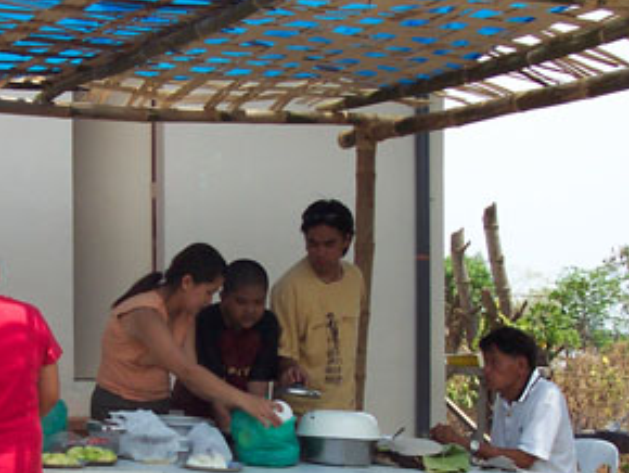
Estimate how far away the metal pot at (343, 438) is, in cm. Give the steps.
Opposite edges: (297, 433), (381, 433)
True size ~ 32.5 cm
Size in pixels = 381 - 297 = 84 px
Focal length ~ 1260 px
Depth = focal length * true size / size in pixels = 1260 * 32.5 / 84 = 487.5 cm
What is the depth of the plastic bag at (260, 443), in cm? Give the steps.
Opposite edges: (231, 438), (298, 438)
True size ~ 25.2 cm
Size in pixels = 298 - 231 = 67 px
Depth = focal length * true size / size in pixels = 1260 * 25.2 / 67 = 473.9 cm
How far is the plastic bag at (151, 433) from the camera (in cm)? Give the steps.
Opposite edges: (118, 437), (181, 437)
True size ~ 22.9 cm
Size in pixels = 181 - 118 = 63 px
Depth = focal length * true size / size in pixels = 1260 * 22.9 / 63 = 458.0 cm
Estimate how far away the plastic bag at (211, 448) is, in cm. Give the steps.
Opposite edges: (205, 421), (205, 469)
True size ~ 17.4 cm
Size in pixels = 469 - 421 = 48 px
Depth = focal length * true size / size in pixels = 1260 * 17.4 / 48 = 456.8 cm
